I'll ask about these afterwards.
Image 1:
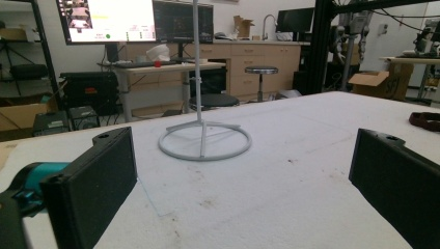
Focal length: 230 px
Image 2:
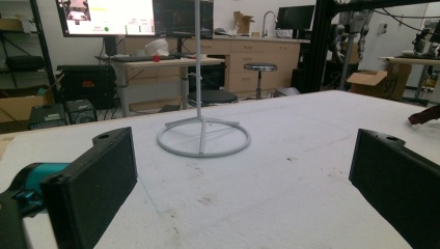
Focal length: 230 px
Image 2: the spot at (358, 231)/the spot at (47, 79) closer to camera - the spot at (358, 231)
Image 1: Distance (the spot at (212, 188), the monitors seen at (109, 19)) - 1.64 m
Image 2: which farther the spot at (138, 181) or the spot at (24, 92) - the spot at (24, 92)
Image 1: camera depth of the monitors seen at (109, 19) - 1.48 m
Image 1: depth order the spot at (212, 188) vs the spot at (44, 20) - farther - the spot at (44, 20)
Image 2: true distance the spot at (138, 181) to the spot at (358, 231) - 0.20 m
